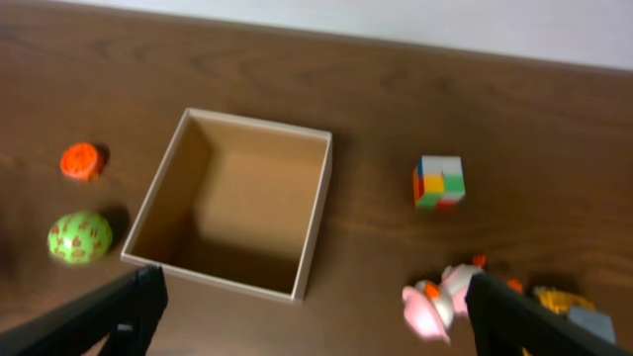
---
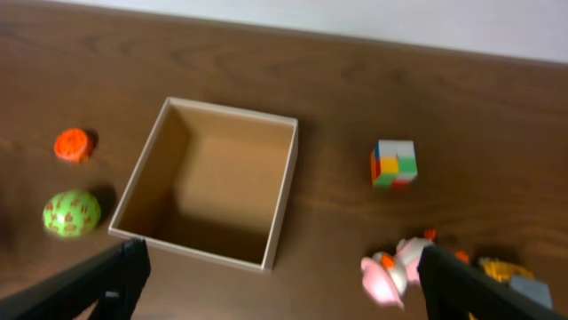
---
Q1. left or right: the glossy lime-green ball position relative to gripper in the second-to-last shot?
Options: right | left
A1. left

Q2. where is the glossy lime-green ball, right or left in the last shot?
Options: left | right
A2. left

